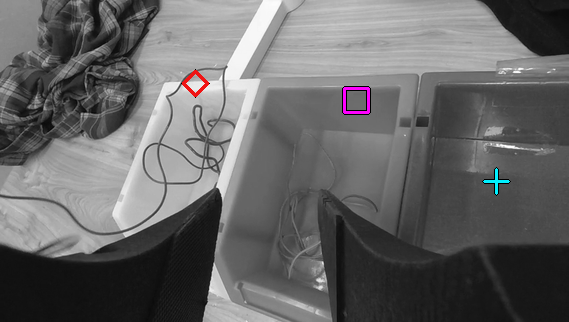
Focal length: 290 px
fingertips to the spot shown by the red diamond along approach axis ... 15.2 centimeters
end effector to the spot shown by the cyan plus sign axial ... 4.2 centimeters
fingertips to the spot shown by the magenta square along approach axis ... 9.1 centimeters
